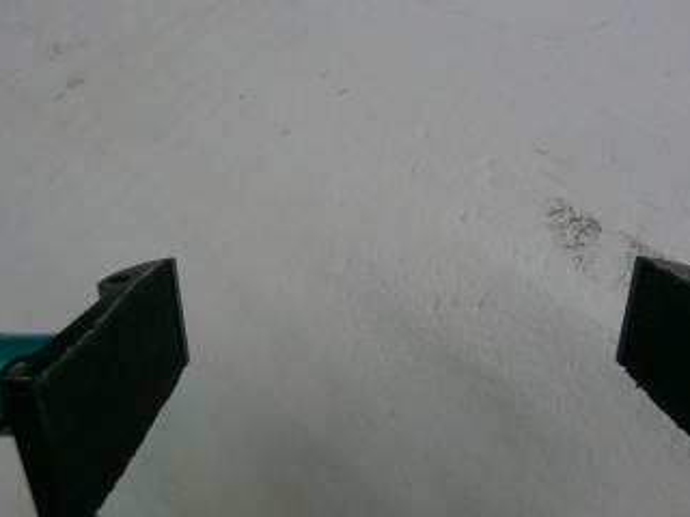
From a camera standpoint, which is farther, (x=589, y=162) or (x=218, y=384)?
(x=589, y=162)

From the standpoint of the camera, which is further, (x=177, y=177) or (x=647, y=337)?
(x=177, y=177)

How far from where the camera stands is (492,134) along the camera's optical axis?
0.18 metres

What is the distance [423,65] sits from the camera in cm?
20.6

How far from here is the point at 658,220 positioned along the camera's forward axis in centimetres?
15.5

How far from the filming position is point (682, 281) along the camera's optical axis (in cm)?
7.9

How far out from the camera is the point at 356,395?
0.439 feet

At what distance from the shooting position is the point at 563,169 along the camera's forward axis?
0.17 meters

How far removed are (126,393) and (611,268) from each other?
0.14 metres

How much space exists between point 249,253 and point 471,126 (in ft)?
0.33

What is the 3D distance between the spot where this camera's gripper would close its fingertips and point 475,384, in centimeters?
4.5

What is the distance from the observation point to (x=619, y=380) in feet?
0.42

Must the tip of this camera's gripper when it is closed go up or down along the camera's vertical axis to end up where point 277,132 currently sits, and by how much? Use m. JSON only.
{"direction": "up", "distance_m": 0.058}

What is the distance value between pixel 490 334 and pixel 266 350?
2.66 inches

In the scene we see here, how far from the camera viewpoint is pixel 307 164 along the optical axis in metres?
0.18

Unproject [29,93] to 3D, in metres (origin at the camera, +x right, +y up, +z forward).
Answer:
(-0.147, 0.077, 0.218)

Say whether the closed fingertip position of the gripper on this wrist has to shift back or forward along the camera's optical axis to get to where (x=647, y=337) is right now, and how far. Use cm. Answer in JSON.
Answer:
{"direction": "back", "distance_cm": 2.4}

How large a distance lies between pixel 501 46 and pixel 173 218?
0.16 meters

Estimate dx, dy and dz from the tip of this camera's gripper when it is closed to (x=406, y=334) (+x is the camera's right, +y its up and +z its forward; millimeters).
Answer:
(8, -17, 29)

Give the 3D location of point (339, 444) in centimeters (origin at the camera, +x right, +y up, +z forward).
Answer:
(-0.1, -5.1, 12.7)

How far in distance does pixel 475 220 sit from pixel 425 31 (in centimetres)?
11.0

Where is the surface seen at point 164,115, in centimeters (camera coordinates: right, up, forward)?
(-7.8, 6.2, 20.2)

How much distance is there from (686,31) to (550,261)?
14.3 cm

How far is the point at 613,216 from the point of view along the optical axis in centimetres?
15.7

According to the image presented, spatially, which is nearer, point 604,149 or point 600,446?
point 600,446

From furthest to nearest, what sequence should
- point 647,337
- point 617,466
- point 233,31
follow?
point 233,31
point 617,466
point 647,337

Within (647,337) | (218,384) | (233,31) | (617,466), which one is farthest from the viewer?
(233,31)
